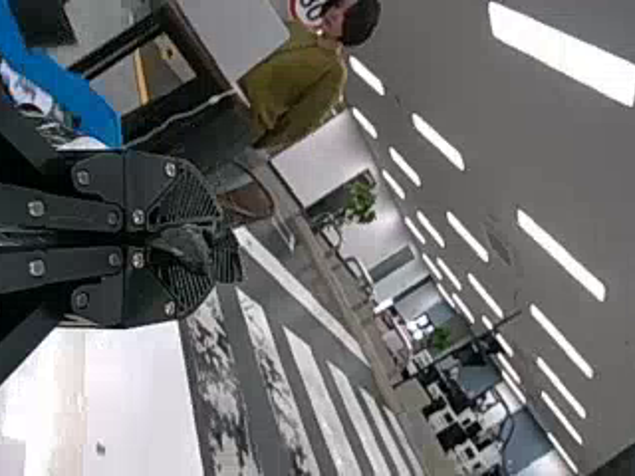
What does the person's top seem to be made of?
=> It seems to be made of fabric.
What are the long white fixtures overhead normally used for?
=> Lighting the room
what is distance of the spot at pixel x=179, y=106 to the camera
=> 1.85 metres
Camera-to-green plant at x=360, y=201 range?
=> 7.84 metres
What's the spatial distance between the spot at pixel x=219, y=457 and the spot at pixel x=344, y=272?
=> 6.32 metres
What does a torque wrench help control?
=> How tightly a bolt is turned
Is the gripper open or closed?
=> The gripper is closed.
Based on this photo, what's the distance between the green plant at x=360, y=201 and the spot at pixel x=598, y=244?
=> 4.72 metres
